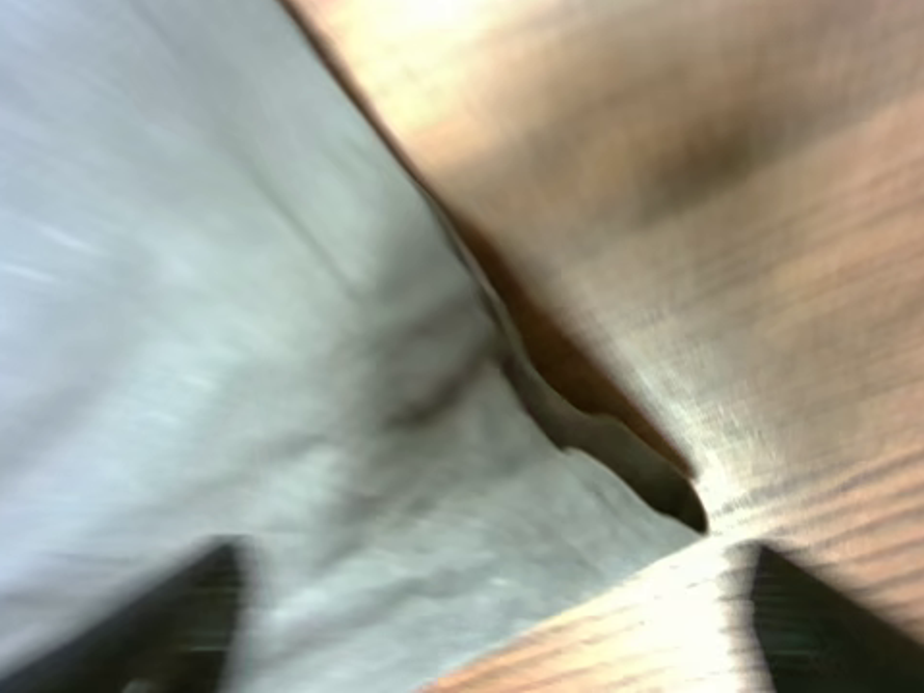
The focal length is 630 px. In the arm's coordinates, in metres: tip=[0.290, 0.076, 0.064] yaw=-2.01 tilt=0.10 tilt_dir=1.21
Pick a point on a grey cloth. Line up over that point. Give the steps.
Grey cloth: at (193, 344)
Going straight down, the gripper lands at: (524, 361)
Gap right in the image ≈ -0.092 m
Gap up in the image ≈ -0.002 m
Image right, in the arm's axes = (cos(yaw), sin(yaw)) = (cos(-2.01), sin(-2.01)) = (-0.425, -0.905)
Image up, in the arm's axes = (-sin(yaw), cos(yaw)) = (0.905, -0.425)
Move = gap right × image right + gap up × image up = -0.092 × (-0.425, -0.905) + (-0.002) × (0.905, -0.425) = (0.037, 0.084) m
New position = tip + move = (0.290, 0.076) + (0.037, 0.084) = (0.327, 0.160) m
Length of the move = √(0.037² + 0.084²) = 0.092 m
Lined up before the move (within 0.02 m)? 0.092 ≥ 0.02, so no
